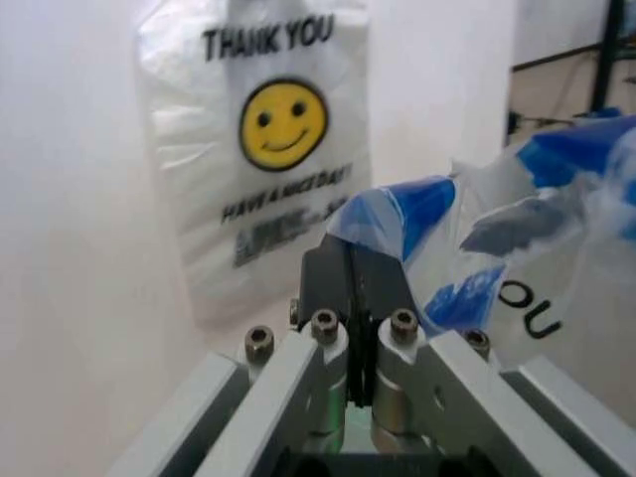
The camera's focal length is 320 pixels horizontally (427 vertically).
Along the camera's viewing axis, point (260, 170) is 16.3 inches out.
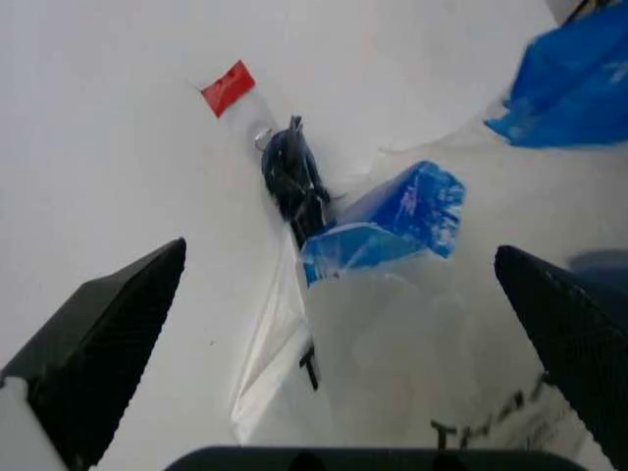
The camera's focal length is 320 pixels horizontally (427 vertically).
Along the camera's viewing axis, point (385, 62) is 15.0 inches out.
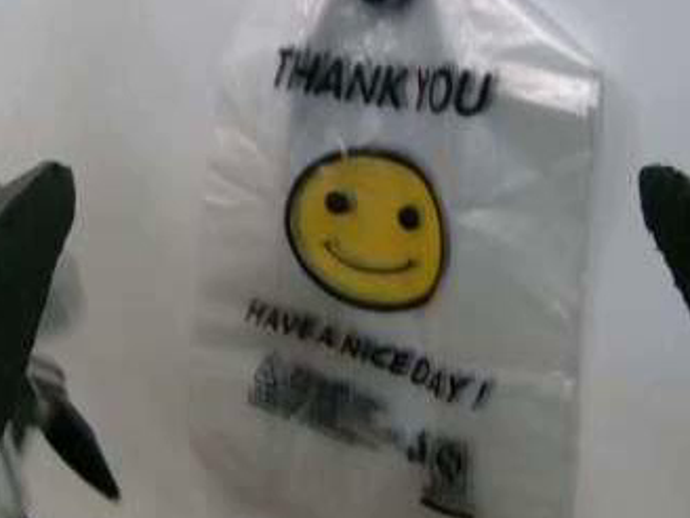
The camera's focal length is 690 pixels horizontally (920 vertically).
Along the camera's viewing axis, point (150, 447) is 25.6 inches out.
